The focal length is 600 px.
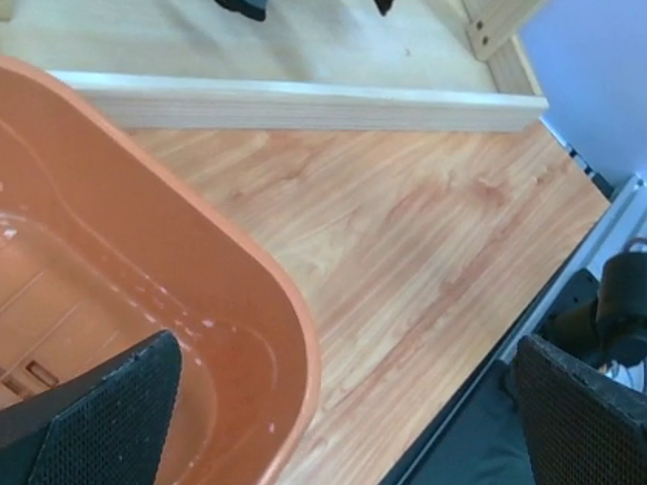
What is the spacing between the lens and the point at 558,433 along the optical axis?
4.51 inches

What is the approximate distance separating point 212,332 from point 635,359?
0.36m

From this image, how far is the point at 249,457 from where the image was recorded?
317 mm

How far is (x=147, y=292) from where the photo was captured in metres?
0.42

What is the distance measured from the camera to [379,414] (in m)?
0.50

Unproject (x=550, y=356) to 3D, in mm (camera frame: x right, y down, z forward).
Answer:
(47, 24, 123)

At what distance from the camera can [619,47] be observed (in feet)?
2.38

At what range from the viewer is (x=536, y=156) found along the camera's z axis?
72.6 centimetres

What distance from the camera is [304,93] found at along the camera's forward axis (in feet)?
1.79

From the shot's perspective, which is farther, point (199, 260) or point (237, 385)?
point (237, 385)

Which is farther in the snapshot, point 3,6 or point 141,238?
point 3,6

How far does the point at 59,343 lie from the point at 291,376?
0.18 metres

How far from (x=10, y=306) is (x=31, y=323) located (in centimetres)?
1.8

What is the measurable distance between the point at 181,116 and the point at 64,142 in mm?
189

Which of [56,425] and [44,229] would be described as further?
[44,229]

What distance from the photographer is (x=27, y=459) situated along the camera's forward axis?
8.0 cm

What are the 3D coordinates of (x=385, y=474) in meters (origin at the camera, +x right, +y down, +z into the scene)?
(0.051, 0.190, 0.483)

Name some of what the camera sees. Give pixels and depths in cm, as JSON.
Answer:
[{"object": "orange basket", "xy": [263, 281], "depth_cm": 33.2}]
